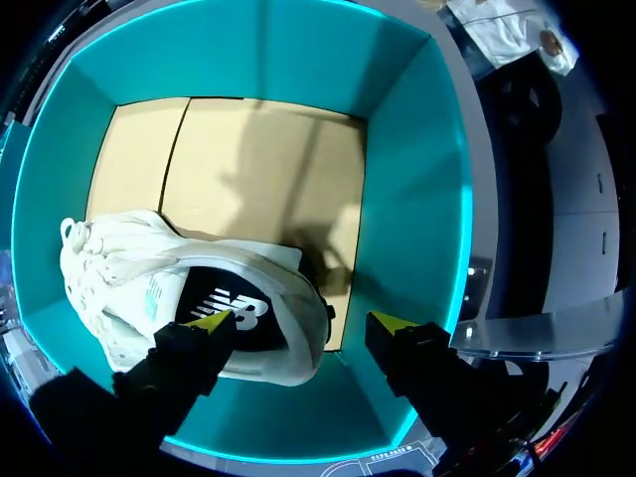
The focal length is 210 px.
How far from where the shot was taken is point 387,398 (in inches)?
4.11

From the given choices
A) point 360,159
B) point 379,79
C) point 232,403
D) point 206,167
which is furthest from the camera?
point 360,159

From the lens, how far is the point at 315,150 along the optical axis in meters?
0.207

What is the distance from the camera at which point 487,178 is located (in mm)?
259

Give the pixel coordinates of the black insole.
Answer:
[239,313]

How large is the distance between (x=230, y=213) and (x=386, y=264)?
0.149 metres

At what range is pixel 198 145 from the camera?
18.6 centimetres

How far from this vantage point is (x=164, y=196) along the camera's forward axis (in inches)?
7.13

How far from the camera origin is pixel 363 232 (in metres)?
0.203

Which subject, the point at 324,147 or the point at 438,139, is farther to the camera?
the point at 324,147

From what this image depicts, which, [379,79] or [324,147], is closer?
[379,79]

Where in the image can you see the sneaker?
(120, 269)

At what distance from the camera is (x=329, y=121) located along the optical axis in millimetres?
209

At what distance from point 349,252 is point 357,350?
9.7 cm

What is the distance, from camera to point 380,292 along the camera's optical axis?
0.153 metres

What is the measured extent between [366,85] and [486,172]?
10.88 inches

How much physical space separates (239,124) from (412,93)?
17.2 cm

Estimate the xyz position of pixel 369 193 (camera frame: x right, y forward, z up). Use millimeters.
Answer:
(57, 199, 44)

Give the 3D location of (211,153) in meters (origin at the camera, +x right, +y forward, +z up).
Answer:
(-0.104, 0.189, 0.088)
